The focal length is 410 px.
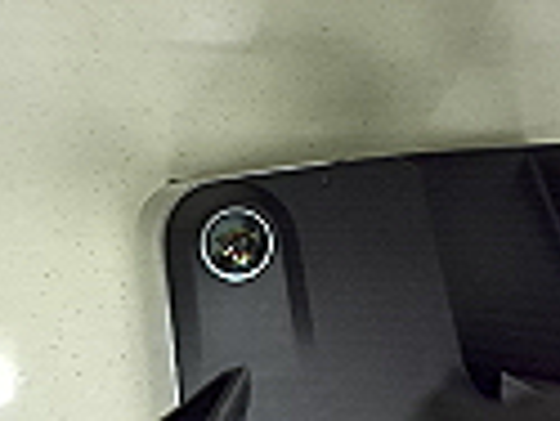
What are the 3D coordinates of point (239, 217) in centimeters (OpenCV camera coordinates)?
(-2.9, 0.5, 30.1)

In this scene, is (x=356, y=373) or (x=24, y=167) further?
(x=24, y=167)

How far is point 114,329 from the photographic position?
1.804ft

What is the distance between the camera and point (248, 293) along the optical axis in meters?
0.305

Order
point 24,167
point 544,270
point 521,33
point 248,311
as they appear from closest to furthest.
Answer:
1. point 248,311
2. point 544,270
3. point 24,167
4. point 521,33

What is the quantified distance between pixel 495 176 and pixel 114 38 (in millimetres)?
535

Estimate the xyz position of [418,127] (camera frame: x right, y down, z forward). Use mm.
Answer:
(242, -145, 694)

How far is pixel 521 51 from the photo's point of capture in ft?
2.518

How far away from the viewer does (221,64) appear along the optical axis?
24.46 inches

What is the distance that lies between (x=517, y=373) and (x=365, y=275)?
18.6 cm

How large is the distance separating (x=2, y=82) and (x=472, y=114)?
733 mm

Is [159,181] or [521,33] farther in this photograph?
[521,33]

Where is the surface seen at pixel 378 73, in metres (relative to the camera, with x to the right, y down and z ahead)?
(0.169, -0.234, 0.685)

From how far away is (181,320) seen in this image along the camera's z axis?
0.293 meters

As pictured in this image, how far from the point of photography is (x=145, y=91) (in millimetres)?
591

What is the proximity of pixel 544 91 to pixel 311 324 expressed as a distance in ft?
2.471

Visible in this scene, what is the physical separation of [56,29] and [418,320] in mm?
590

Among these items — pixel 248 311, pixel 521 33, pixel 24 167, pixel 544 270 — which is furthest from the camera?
pixel 521 33

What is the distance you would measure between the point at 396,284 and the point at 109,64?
1.624ft

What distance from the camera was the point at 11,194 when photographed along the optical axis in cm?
54.2

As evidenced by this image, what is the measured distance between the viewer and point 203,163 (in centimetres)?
59.8

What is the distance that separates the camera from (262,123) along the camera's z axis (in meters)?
0.627

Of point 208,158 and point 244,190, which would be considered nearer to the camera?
point 244,190
